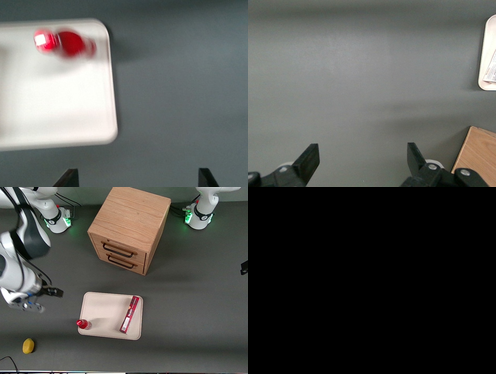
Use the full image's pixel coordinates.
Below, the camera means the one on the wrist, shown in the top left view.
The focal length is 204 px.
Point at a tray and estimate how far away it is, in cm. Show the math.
Position in the image: (56, 108)
Edges: (42, 22), (48, 147)
Size in the image = √((48 − 42)² + (147 − 22)²) = 125 px
Physical size ≈ 27.7 cm
Depth = focal length × physical size ÷ size in the image = 204 × 27.7 ÷ 125 = 45.2 cm
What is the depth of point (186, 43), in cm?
44.6
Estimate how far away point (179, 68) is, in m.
0.454
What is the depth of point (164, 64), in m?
0.451
